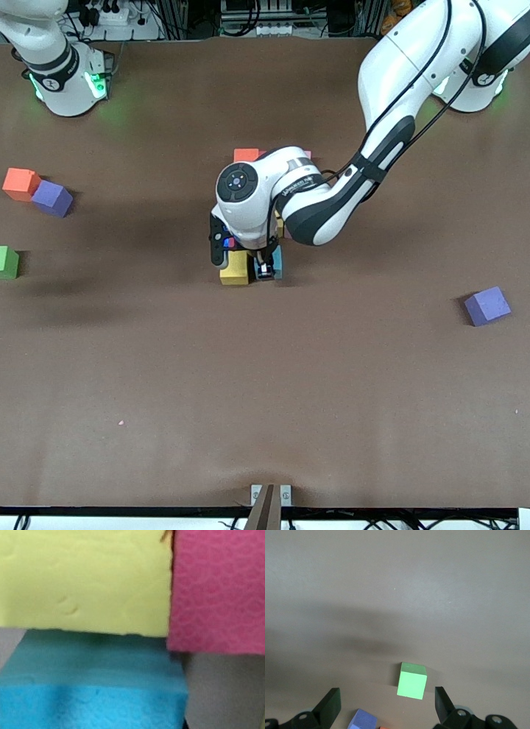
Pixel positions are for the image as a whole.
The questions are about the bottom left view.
Q: what is distance of the spot at (106, 547) to the camera
A: 10.4 centimeters B: 4.7 centimeters
A: A
Q: In three-dimensional space, how far apart are the spot at (233, 672) and the blue block at (87, 724)?
A: 5.6 centimeters B: 8.8 centimeters
A: B
Q: How far off is the blue block at (87, 724) from whoever took this picture?
A: 7.5 centimeters B: 29.6 centimeters C: 18.7 centimeters D: 11.9 centimeters
A: D
